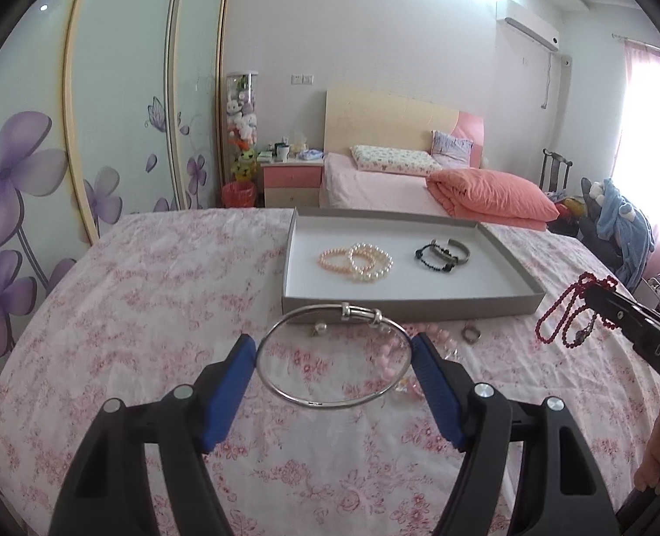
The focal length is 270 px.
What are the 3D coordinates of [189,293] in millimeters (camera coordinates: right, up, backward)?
(-163, -29, -280)

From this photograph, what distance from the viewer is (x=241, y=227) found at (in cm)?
41.7

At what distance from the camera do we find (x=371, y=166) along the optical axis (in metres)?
1.74

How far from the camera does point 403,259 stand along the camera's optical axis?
0.36 metres

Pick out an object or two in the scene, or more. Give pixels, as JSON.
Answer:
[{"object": "window", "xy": [650, 95]}, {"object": "air conditioner", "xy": [528, 28]}]

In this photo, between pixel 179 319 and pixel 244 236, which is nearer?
pixel 179 319

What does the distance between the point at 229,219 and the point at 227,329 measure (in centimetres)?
24.8

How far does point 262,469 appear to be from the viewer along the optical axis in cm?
14.2

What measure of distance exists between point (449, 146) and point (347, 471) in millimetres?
2378

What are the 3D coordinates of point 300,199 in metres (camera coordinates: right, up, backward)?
(-0.226, 0.525, -2.004)

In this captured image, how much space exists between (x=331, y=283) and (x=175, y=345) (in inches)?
7.28

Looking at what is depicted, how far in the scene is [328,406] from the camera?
15.0 cm

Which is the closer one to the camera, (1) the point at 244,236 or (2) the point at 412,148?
(1) the point at 244,236

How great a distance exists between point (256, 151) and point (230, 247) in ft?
6.18

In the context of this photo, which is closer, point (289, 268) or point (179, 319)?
point (179, 319)

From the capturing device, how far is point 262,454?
0.15 meters

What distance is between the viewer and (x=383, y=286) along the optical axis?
312mm

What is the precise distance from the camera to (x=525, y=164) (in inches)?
88.32
